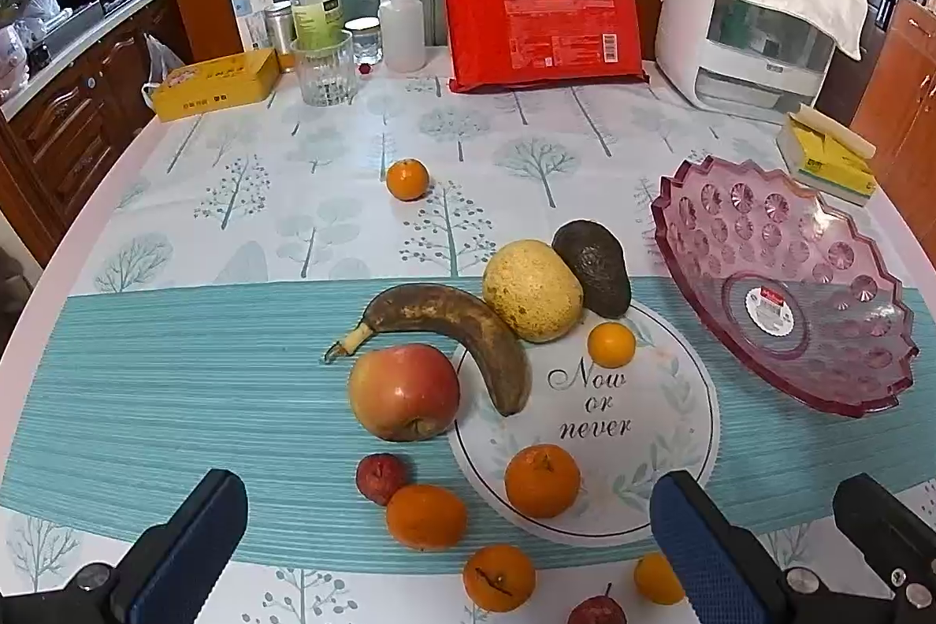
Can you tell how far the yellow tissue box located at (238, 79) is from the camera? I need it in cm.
Depth: 56.8 centimeters.
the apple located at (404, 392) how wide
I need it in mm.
About 66 millimeters, judging by the image.
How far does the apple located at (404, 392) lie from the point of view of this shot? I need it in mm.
That's 276 millimeters.
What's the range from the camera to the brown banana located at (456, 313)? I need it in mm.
The camera is 341 millimeters from the brown banana located at (456, 313).
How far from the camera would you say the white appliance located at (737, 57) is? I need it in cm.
48.2 centimeters from the camera.
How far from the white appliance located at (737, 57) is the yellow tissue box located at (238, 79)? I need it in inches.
About 27.1 inches apart.
